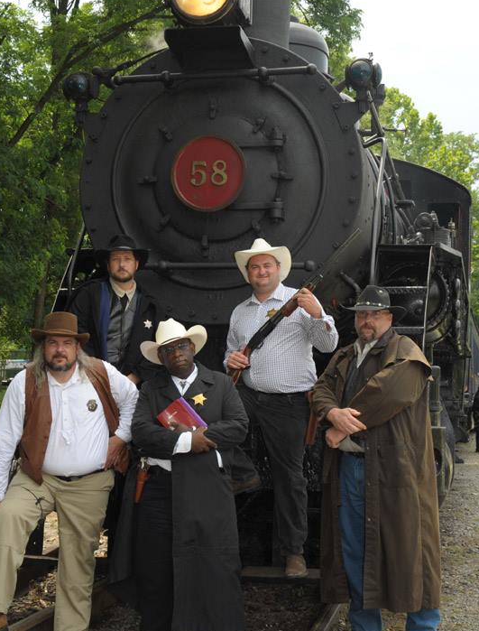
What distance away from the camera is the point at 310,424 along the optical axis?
14.6 ft

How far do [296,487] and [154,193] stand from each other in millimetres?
1956

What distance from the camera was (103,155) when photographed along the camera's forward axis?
17.8ft

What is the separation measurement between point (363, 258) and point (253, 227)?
0.78 m

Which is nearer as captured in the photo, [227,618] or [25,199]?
[227,618]

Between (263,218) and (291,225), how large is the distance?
168 millimetres

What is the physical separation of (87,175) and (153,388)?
73.3 inches

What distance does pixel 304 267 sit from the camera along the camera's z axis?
493 centimetres

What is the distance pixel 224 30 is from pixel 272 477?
8.18 feet

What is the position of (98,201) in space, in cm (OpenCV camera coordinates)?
(-86, -70, 540)

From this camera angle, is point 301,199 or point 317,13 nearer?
point 301,199

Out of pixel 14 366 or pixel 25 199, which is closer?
pixel 25 199

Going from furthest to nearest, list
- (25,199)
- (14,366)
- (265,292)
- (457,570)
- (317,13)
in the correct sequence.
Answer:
(14,366)
(317,13)
(25,199)
(457,570)
(265,292)

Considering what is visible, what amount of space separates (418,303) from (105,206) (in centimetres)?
197

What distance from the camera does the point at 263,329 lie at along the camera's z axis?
14.8ft

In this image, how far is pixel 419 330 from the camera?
15.6ft

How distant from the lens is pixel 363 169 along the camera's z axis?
5062 mm

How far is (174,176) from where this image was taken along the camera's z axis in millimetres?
5141

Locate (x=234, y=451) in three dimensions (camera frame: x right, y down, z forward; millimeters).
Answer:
(-22, 667, 4301)

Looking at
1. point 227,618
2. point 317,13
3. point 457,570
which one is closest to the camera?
point 227,618

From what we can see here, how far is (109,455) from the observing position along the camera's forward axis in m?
4.22

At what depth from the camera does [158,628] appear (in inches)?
154

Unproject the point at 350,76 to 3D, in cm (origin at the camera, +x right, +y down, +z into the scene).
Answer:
(65, -139, 511)
